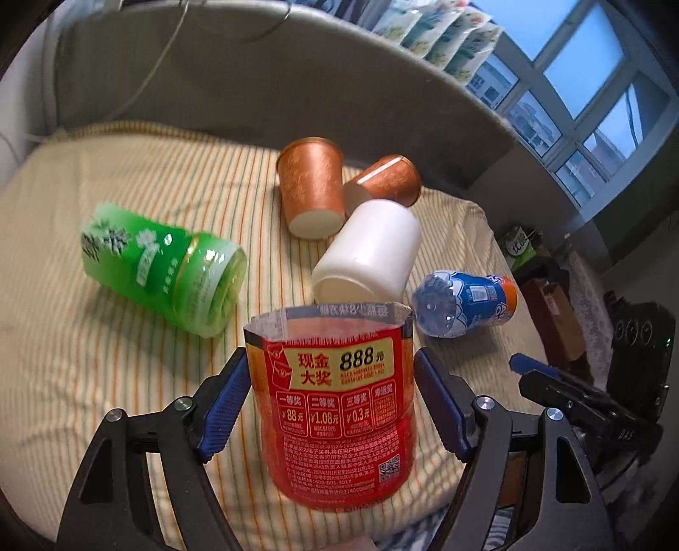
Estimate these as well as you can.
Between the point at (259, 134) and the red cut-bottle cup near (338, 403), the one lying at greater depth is the point at (259, 134).
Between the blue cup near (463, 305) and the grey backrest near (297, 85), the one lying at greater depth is the grey backrest.
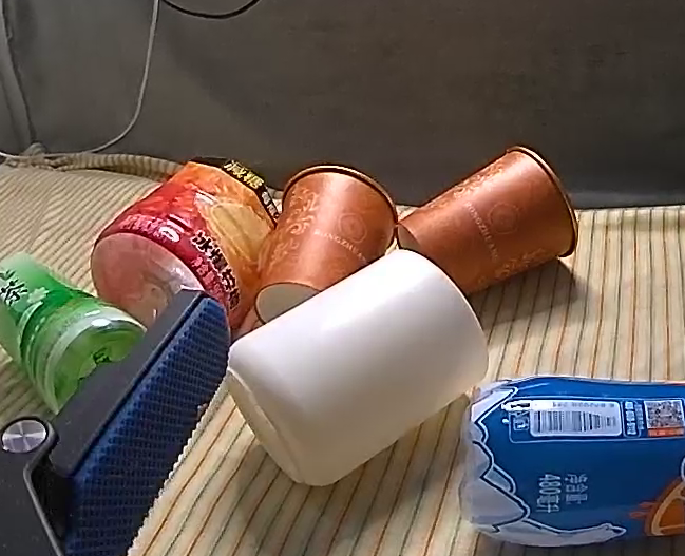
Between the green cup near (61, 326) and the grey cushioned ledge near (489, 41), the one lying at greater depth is the grey cushioned ledge.
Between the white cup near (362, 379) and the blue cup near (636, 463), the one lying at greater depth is the white cup.
